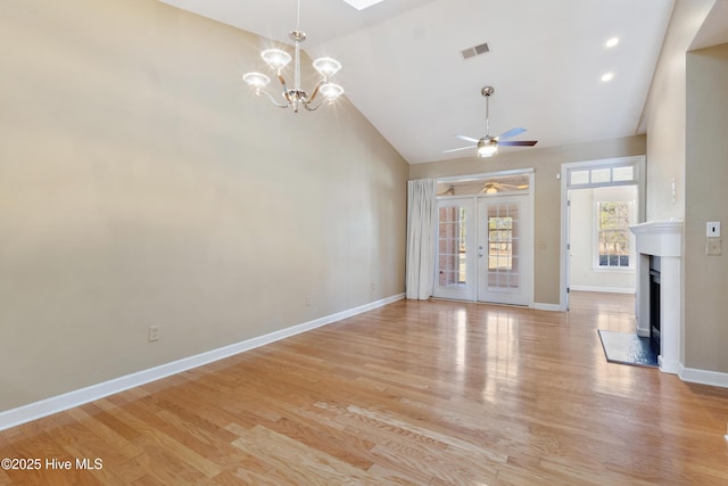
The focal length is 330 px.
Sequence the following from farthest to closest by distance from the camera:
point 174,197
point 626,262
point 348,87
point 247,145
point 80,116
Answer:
point 626,262 > point 348,87 > point 247,145 > point 174,197 > point 80,116

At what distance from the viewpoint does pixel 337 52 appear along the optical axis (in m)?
4.40

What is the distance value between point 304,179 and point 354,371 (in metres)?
2.53

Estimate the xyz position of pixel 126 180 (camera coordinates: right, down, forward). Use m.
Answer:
(-1.92, -0.51, 2.67)

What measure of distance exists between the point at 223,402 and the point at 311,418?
71 cm

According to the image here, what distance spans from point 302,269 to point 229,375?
1.67 metres

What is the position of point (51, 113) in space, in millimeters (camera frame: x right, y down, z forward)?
(-2169, -901, 2297)

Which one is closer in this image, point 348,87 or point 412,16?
point 412,16

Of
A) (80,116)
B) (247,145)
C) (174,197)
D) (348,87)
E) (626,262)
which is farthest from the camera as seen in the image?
(626,262)

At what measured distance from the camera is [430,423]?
2.15 m

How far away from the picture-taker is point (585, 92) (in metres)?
4.44

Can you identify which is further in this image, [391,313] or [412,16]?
[391,313]

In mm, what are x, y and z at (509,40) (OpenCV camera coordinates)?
(1665, -2325, 3797)

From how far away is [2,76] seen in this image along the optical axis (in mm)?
2105

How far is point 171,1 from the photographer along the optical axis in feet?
9.51

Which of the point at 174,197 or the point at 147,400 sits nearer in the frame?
the point at 147,400

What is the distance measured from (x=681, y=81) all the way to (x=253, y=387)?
4.52m

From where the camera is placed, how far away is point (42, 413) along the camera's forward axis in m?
2.26

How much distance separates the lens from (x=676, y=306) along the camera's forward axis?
9.73 ft

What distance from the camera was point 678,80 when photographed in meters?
3.00

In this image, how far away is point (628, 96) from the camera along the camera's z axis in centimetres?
440

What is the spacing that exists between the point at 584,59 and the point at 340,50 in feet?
9.74

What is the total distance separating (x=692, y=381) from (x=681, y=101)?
2426 mm
